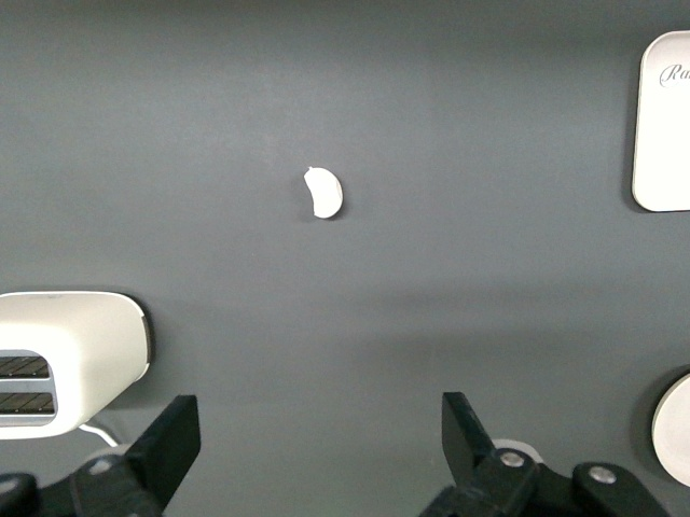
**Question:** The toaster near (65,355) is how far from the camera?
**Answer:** ~43.4 cm

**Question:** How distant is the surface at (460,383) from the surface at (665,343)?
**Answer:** ~29.6 cm

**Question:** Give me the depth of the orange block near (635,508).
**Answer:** not found

